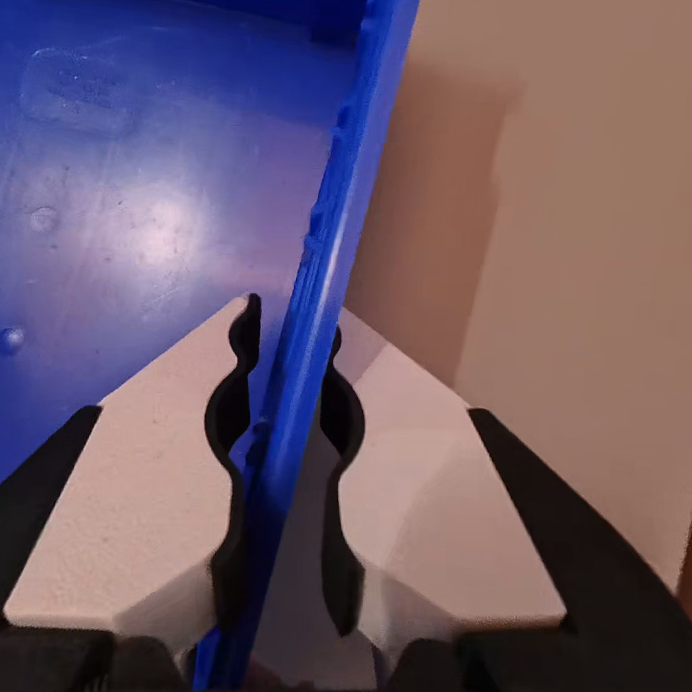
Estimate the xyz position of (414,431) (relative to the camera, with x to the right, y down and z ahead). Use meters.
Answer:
(0.010, 0.014, 0.091)

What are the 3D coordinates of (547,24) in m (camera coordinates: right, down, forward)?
(0.067, -0.109, 0.200)

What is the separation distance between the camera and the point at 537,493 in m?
0.082

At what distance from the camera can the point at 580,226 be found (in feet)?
0.649

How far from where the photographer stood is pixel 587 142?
0.653 ft

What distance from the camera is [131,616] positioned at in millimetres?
61

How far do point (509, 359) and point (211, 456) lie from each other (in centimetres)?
13.5

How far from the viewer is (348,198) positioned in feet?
0.300

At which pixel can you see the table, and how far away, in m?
(592, 45), 0.200 m

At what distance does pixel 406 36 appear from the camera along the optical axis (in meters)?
0.092

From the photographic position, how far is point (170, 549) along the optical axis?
0.223ft

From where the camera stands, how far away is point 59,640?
0.189 feet

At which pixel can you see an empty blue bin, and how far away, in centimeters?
(52, 189), 18.3 centimeters
